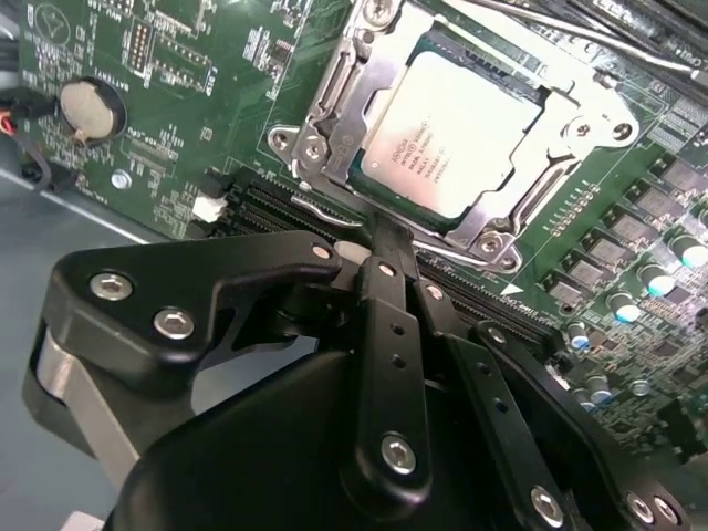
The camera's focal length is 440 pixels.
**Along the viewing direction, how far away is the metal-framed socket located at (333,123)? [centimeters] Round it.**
14 cm

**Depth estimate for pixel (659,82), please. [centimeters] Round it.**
13 cm

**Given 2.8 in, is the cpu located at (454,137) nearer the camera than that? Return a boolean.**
False

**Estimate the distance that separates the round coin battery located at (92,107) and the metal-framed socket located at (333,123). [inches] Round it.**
3 in

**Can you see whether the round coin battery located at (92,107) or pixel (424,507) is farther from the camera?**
The round coin battery located at (92,107)

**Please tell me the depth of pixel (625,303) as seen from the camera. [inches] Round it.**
6 in

